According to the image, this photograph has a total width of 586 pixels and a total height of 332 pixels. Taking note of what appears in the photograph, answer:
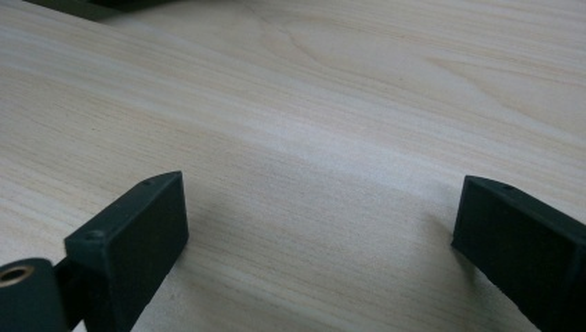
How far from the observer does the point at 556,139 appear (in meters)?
0.100

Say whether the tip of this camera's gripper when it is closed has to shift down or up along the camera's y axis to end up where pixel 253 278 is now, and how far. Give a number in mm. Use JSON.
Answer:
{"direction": "down", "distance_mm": 23}

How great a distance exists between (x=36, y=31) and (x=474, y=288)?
180 millimetres

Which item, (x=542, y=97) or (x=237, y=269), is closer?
(x=237, y=269)

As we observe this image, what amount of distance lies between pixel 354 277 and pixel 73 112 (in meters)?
0.105

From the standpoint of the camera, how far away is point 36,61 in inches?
4.46

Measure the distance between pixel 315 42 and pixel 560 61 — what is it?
0.316ft

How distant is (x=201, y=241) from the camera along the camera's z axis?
8.2 cm

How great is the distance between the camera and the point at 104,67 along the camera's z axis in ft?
0.370

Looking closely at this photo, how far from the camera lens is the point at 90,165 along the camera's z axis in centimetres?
9.3

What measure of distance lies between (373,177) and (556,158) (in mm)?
61

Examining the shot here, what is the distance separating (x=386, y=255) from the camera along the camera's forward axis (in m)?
0.081

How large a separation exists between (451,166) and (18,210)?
129 mm

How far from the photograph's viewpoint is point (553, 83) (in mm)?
112

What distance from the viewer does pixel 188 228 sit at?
3.26 inches

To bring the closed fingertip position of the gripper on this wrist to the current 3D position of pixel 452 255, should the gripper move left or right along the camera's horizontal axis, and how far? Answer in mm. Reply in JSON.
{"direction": "right", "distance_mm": 35}

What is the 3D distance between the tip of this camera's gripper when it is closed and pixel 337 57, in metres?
0.050

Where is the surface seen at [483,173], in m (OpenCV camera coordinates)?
(0.059, 0.002, 0.093)

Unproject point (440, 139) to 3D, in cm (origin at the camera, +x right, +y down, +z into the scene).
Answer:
(4.9, -0.9, 9.9)

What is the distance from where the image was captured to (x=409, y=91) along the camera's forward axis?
0.109 meters

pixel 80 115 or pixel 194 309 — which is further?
pixel 80 115

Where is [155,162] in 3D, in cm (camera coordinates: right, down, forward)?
(-4.3, -0.1, 9.4)

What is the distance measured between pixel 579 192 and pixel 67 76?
0.176 metres

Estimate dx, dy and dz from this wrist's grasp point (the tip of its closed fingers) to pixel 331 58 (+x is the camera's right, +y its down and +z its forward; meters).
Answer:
(0.006, -0.048, 0.004)
